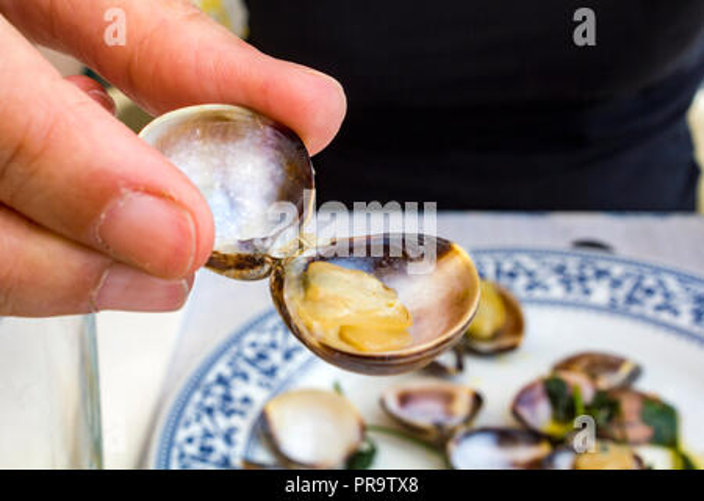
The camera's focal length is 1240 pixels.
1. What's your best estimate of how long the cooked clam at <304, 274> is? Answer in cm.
4.9 centimetres.
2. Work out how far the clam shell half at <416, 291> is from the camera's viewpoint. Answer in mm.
174 millimetres.
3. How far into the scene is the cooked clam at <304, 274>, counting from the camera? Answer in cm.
17.3 centimetres.
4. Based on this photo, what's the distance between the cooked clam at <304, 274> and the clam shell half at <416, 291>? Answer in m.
0.016 metres.
